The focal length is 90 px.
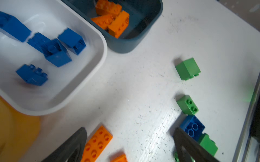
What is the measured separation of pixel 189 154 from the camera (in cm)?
7.2

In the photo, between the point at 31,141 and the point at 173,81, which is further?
the point at 173,81

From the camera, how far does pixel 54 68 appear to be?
204 mm

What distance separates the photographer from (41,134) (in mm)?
172

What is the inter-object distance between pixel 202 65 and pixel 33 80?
0.397 metres

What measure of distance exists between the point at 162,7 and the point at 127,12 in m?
0.108

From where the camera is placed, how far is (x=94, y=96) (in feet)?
0.661

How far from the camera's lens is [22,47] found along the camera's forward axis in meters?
0.206

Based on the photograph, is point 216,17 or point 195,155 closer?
point 195,155

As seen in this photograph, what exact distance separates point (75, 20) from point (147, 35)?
0.180 meters

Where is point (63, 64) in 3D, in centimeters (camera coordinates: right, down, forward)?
(-14.5, -3.0, 19.9)

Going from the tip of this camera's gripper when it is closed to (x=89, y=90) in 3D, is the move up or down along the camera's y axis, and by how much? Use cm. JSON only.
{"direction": "up", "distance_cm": 2.7}

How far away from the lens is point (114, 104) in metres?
0.203

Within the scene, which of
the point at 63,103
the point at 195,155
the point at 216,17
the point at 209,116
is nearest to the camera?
the point at 195,155

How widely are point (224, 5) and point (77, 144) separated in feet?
1.933

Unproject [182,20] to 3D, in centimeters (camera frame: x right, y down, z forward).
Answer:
(17.3, -17.8, 29.6)

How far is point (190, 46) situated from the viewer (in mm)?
272

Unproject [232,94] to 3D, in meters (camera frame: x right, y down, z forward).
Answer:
(0.280, 0.038, 0.247)

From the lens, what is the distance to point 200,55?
0.878ft

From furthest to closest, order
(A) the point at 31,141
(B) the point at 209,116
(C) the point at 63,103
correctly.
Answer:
(B) the point at 209,116 > (A) the point at 31,141 > (C) the point at 63,103

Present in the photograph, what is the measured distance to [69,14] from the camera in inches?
7.24

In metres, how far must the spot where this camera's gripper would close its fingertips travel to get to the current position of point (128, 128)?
0.110

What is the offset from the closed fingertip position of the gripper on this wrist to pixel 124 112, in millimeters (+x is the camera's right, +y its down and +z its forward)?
(-9, 18, 107)

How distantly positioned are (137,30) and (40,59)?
246 mm

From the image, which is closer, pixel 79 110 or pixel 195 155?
pixel 195 155

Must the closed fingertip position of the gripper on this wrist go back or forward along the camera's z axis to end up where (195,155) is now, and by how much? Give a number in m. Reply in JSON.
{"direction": "back", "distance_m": 0.030}

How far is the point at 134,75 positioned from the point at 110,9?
0.174 meters
